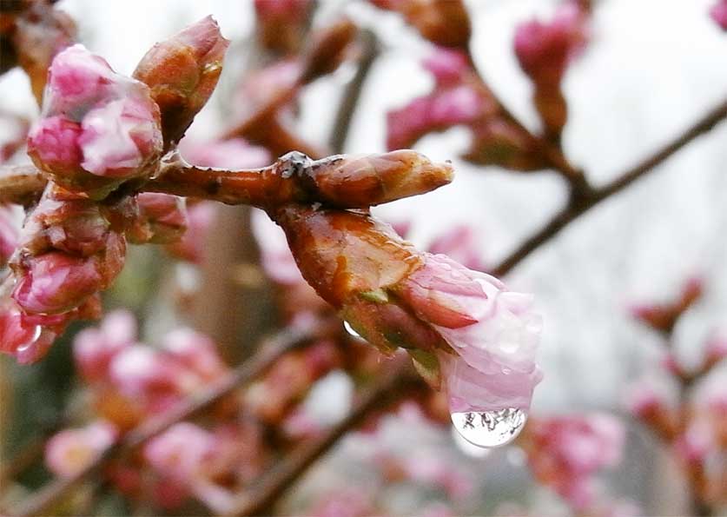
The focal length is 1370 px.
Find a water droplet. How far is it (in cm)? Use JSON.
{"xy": [490, 426], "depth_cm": 8.5}
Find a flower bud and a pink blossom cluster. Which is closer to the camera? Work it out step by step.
Flower bud: at (420, 307), depth ≈ 8.2 cm
Pink blossom cluster: at (145, 398), depth ≈ 22.8 cm
Depths: 8.2 < 22.8
Closer: flower bud
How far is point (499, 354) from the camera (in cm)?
8.1
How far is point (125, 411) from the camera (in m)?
0.208
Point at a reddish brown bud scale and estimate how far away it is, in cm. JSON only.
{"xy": [345, 250], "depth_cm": 8.2}
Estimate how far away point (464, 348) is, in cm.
8.1
